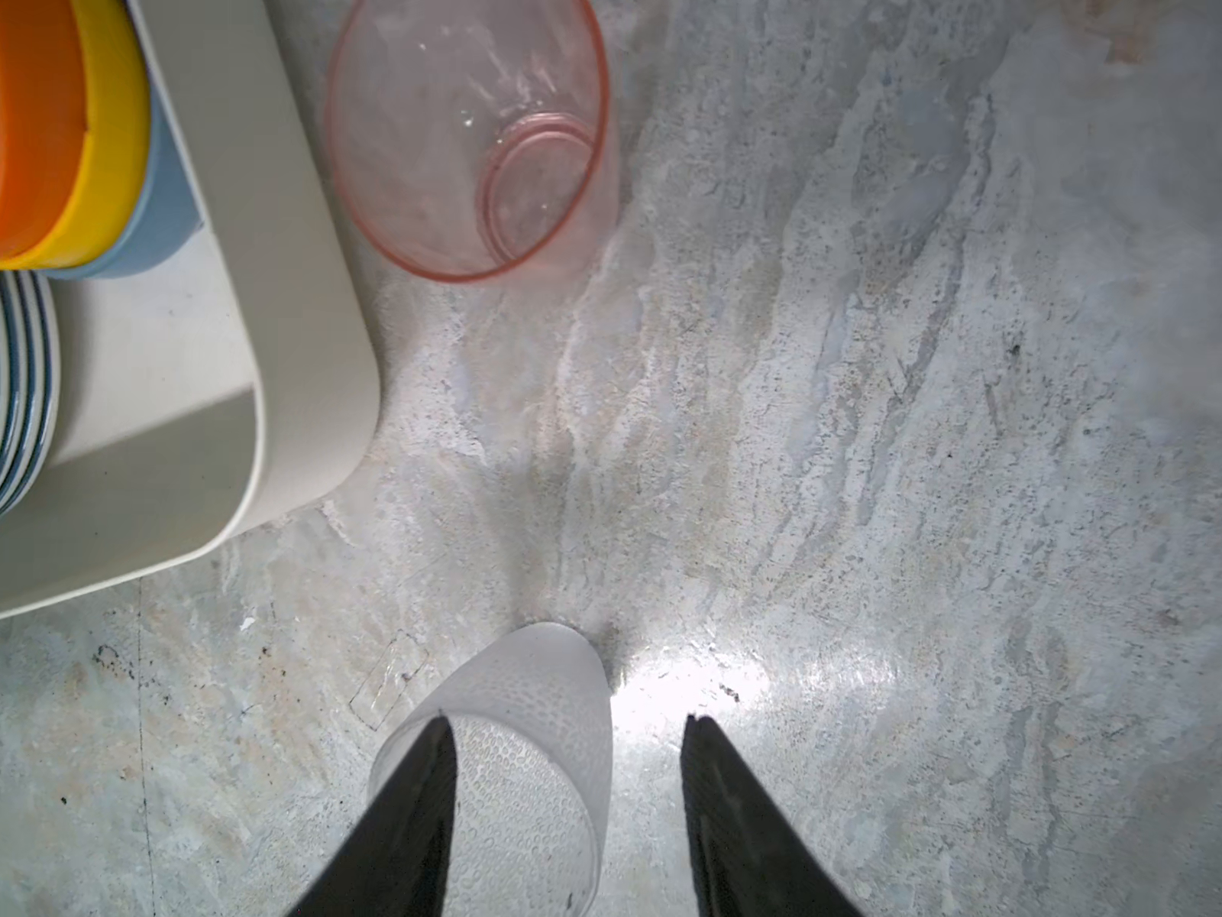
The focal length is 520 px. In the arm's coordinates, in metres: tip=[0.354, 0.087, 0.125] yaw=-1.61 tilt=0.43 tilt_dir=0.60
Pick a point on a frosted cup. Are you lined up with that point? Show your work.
Frosted cup: at (524, 701)
Going straight down, the gripper lands at: (638, 547)
Gap right in the picture ≈ -0.025 m
Gap up in the picture ≈ -0.026 m
Picture right, in the arm's axes = (cos(yaw), sin(yaw)) = (cos(-1.61), sin(-1.61)) = (-0.039, -0.999)
Picture up, in the arm's axes = (-sin(yaw), cos(yaw)) = (0.999, -0.039)
Move = gap right * picture right + gap up * picture up = -0.025 * (-0.039, -0.999) + (-0.026) * (0.999, -0.039) = (-0.025, 0.026) m
Target = tip + move = (0.354, 0.087) + (-0.025, 0.026) = (0.329, 0.113) m
Length of the move = sqrt((-0.025)^2 + 0.026^2) = 0.036 m
Lined up (within 0.02 m)? 0.036 >= 0.02, so no
